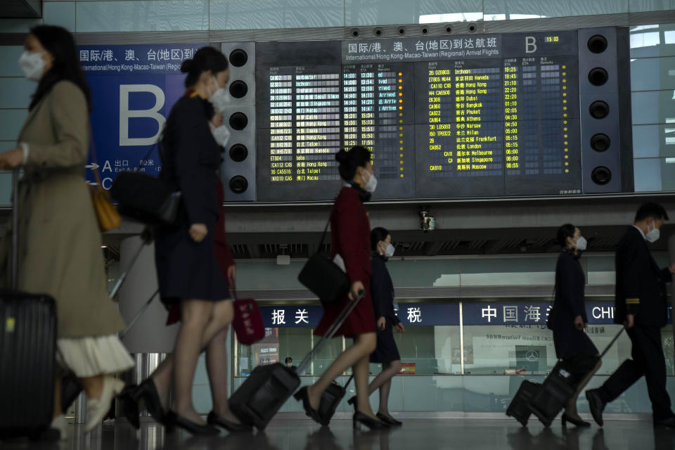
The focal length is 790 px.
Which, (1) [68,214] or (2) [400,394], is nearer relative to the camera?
(1) [68,214]

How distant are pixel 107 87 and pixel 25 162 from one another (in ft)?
18.0

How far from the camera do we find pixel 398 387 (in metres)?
9.48

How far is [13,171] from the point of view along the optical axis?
9.33 feet

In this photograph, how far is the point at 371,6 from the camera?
820 cm

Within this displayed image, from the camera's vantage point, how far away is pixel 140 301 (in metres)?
8.59

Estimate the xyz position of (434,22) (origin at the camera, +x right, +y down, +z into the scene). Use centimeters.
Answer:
(99, -205, 805)

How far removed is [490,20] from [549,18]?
578 mm

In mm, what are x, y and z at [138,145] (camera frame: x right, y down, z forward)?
(-1977, -784, 7879)

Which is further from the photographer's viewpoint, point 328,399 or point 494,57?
point 494,57

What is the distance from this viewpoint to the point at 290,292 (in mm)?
10695

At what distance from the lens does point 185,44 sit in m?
8.07

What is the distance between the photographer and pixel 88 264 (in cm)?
287

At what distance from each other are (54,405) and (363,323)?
2.04m

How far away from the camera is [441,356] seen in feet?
34.9

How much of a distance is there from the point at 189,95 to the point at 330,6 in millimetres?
4999

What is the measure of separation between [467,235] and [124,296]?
383 cm

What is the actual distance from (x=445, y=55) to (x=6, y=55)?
14.5ft

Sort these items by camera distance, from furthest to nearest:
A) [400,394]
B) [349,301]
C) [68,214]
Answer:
[400,394] → [349,301] → [68,214]

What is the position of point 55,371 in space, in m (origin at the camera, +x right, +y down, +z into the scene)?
(-0.95, 0.50, 2.68)

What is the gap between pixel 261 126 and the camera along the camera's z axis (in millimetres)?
7867

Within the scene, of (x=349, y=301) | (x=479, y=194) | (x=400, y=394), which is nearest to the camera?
(x=349, y=301)

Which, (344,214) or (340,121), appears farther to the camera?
(340,121)
